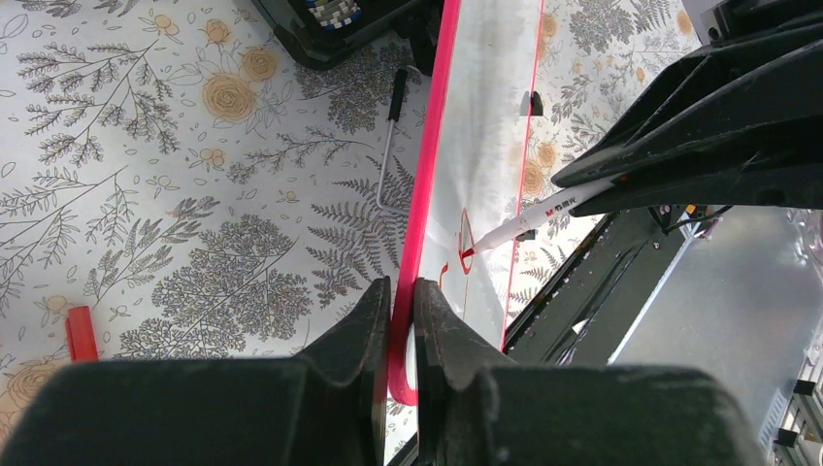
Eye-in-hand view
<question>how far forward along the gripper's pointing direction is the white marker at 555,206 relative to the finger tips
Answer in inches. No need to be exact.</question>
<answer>2 inches.</answer>
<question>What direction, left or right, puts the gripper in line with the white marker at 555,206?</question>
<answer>Right.</answer>
